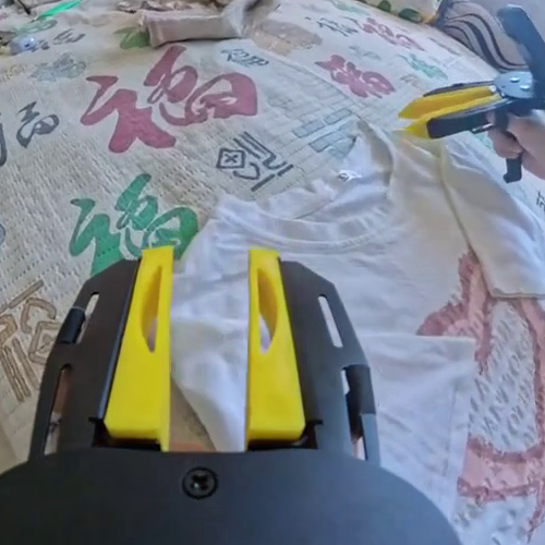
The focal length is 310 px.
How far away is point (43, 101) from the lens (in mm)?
319

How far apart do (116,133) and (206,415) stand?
329 millimetres

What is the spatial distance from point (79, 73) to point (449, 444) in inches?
26.95

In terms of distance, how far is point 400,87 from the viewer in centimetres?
51.8

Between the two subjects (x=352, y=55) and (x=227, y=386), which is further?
(x=352, y=55)

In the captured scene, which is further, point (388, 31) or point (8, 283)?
point (388, 31)

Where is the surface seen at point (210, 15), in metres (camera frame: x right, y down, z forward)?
(-0.089, -0.457, 0.417)

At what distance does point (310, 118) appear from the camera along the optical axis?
0.387 meters

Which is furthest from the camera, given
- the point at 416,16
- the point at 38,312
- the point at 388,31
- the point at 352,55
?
the point at 416,16

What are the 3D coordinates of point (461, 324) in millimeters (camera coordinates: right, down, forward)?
(196, 55, 288)

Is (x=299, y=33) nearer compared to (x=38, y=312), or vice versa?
(x=38, y=312)

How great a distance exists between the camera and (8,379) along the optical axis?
7.21 inches

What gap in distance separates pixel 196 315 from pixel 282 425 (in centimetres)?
18.4

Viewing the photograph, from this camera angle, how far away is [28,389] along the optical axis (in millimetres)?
182

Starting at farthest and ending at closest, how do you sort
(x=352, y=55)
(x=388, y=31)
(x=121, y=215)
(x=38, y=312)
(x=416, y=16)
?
(x=416, y=16)
(x=388, y=31)
(x=352, y=55)
(x=121, y=215)
(x=38, y=312)

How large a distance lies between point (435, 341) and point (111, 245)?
1.031 feet

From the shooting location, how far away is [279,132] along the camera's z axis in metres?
0.356

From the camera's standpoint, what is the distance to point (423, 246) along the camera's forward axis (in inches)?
12.67

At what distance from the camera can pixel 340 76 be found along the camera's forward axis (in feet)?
1.583

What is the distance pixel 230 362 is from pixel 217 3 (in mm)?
685

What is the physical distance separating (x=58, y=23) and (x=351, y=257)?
83.6 cm

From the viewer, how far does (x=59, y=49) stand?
390 mm

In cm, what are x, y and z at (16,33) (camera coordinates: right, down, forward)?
(-57.2, -56.1, 39.6)
